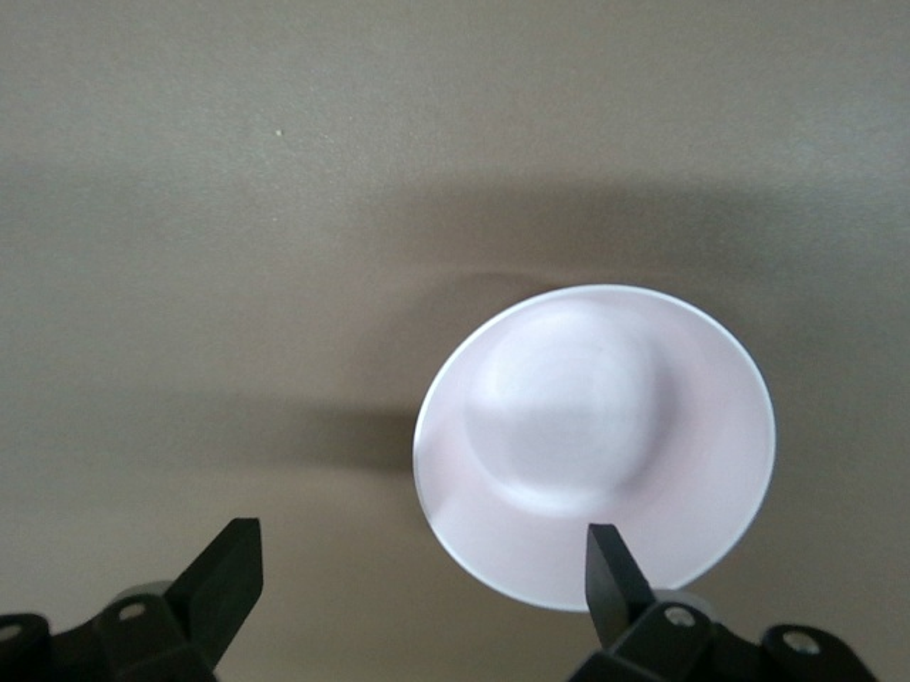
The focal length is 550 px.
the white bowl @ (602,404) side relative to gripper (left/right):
right
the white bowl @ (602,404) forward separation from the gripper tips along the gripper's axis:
6.2cm
